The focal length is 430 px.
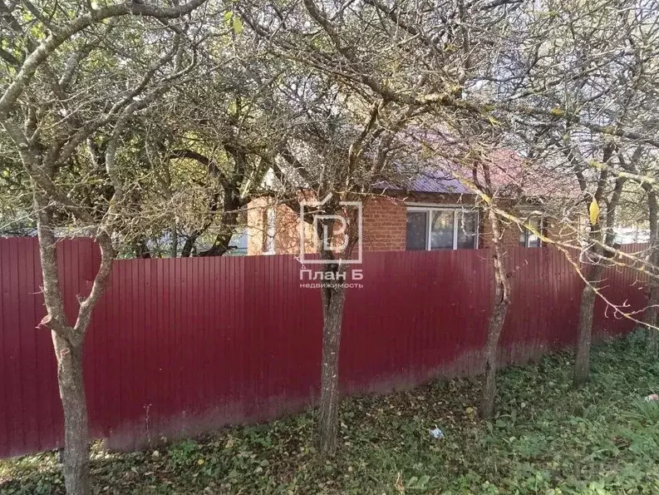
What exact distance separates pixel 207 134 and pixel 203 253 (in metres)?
2.67

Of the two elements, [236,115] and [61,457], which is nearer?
[61,457]

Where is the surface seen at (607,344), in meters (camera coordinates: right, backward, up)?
(4.97, -7.69, -1.73)

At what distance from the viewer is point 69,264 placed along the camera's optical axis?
3.78m

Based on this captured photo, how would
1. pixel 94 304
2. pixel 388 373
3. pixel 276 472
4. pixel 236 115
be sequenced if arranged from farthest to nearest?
pixel 388 373 → pixel 236 115 → pixel 276 472 → pixel 94 304

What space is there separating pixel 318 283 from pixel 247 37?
2.67m

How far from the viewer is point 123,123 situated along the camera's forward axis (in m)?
3.10

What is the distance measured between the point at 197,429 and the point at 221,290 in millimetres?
1434

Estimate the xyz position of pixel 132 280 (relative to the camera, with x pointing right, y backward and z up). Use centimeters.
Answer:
(-186, -408, -31)

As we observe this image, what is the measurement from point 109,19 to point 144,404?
3.37m

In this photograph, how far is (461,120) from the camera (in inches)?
146

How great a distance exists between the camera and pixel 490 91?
4.05 meters

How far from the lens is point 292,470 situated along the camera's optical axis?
3862 millimetres

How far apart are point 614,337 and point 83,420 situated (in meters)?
8.62

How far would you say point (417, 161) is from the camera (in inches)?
179

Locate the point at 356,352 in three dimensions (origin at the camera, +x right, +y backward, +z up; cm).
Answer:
(33, -535, -129)

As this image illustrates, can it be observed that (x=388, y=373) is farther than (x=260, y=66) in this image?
Yes

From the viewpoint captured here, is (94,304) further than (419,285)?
No

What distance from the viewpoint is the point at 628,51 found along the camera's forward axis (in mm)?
3280

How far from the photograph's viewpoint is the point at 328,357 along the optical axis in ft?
13.5

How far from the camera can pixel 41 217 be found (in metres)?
3.00

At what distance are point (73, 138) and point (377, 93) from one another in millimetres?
2145

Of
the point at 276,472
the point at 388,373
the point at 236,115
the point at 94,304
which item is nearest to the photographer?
the point at 94,304
